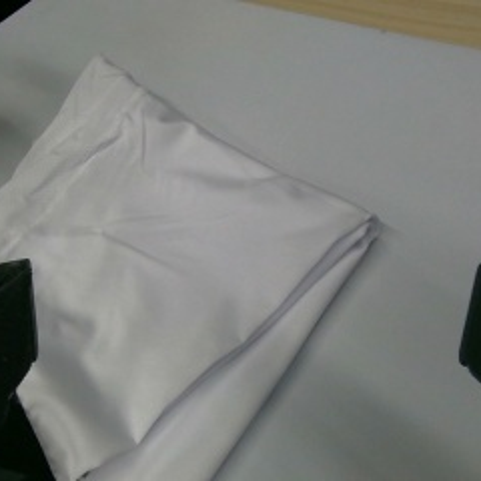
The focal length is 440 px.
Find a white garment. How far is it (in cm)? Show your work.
Location: (193, 253)
Edges: (30, 417), (216, 141)
Apparent span = √((216 - 30)² + (417 - 141)²) = 333 px
Physical span ≈ 17.8 cm
Distance from the camera = focal length × physical span / apparent span = 440 × 17.8 / 333 = 23.5 cm
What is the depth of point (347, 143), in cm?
24.2
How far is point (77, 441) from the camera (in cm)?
18.6
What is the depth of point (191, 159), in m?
0.27
